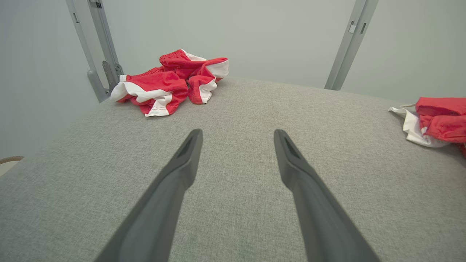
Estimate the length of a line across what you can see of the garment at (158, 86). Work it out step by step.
True span: about 21.8 cm
Opposite edges: (115, 101), (228, 64)
Apparent span = sqrt((228 - 115)^2 + (101 - 64)^2) = 119 px
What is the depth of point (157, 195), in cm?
6.8
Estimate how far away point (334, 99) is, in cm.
37.1
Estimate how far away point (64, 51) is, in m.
0.567
